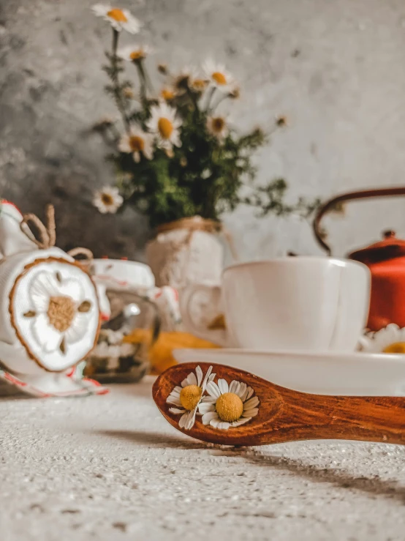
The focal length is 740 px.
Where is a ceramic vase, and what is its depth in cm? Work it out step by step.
Position in the image: (186, 258)
Opposite edges: (147, 257), (223, 258)
Apparent size = √((223 − 147)² + (258 − 257)²) = 76 px
Physical size ≈ 7.3 cm
Depth = focal length × physical size ÷ apparent size = 740 × 7.3 ÷ 76 = 71.1 cm
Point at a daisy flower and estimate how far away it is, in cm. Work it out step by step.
Position in the image: (189, 397)
Opposite edges: (178, 425), (210, 366)
Apparent size = √((210 − 178)² + (425 − 366)²) = 67 px
Physical size ≈ 2.9 cm
Depth = focal length × physical size ÷ apparent size = 740 × 2.9 ÷ 67 = 32.0 cm
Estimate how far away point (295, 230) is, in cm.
91.6
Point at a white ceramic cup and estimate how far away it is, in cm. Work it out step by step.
Position in the image: (284, 305)
Opposite edges: (181, 311), (368, 299)
Apparent size = √((368 − 181)² + (311 − 299)²) = 187 px
Physical size ≈ 10.9 cm
Depth = focal length × physical size ÷ apparent size = 740 × 10.9 ÷ 187 = 43.1 cm
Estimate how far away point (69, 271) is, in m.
0.460
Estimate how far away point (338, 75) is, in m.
0.968
